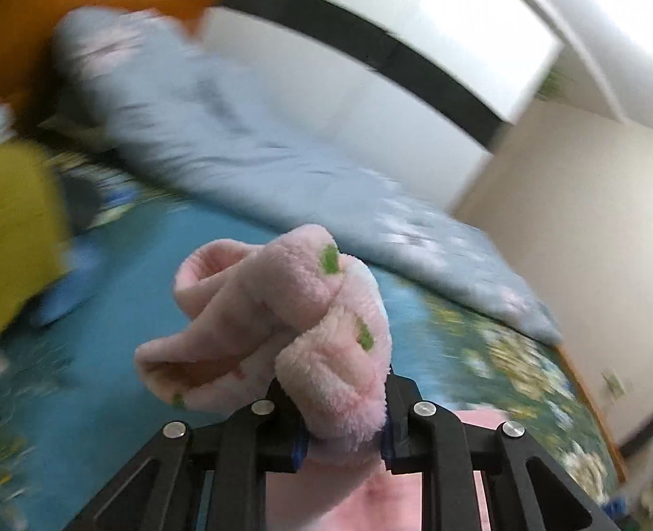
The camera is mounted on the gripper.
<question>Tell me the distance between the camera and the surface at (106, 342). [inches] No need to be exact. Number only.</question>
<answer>10</answer>
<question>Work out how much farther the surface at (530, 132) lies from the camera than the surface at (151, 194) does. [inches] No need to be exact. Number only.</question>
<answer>83</answer>
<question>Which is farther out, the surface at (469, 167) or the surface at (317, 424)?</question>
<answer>surface at (469, 167)</answer>
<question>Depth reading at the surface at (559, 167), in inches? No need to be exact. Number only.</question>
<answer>85</answer>
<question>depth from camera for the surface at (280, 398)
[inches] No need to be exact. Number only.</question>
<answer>3</answer>
